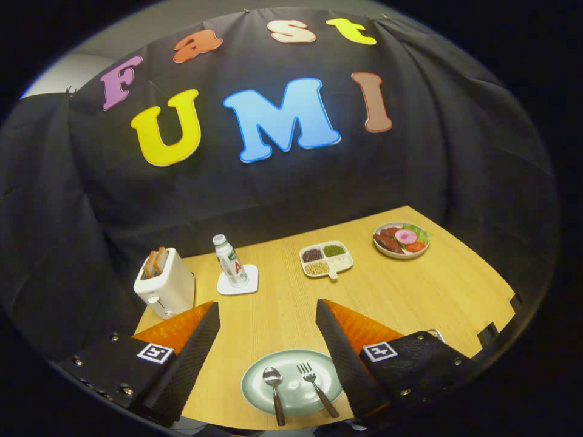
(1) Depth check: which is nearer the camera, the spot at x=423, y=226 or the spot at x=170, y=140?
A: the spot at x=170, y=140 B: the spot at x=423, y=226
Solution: A
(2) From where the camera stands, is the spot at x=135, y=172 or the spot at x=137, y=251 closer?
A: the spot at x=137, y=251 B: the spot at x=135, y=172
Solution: B
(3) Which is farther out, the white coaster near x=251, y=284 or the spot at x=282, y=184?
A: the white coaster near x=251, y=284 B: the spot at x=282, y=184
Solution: B
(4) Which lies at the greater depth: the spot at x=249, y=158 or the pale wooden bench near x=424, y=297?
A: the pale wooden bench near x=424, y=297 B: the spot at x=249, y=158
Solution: B
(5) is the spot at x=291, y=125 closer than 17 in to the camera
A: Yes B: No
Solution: B
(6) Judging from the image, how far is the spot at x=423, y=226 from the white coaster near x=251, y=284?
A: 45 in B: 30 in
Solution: B
